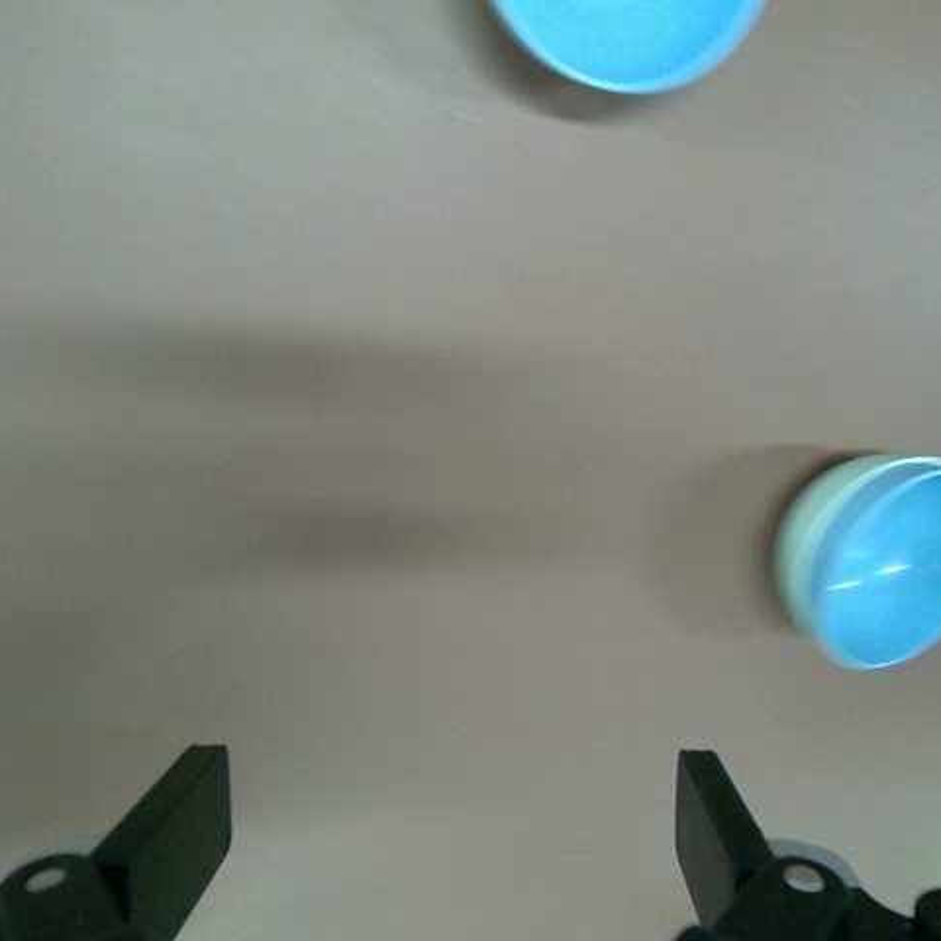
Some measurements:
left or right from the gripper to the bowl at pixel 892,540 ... right
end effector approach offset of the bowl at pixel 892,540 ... 328mm
